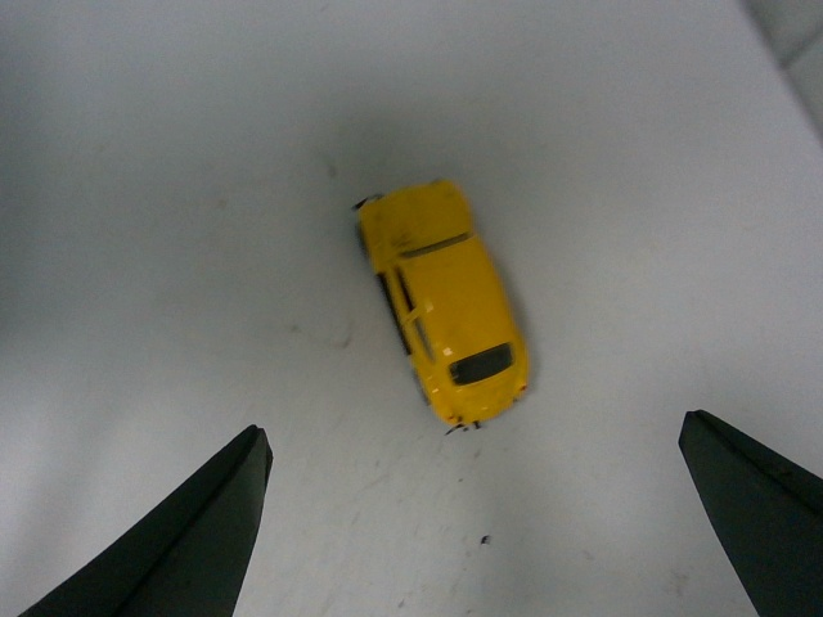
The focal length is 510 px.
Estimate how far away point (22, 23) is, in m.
0.244
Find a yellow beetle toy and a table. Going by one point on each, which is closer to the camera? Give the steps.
Yellow beetle toy: at (444, 302), depth ≈ 19.4 cm
Table: at (156, 154), depth ≈ 23.4 cm
Compare the depths: 19.4 < 23.4
Closer: yellow beetle toy
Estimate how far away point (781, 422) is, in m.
0.234
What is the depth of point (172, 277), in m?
0.221
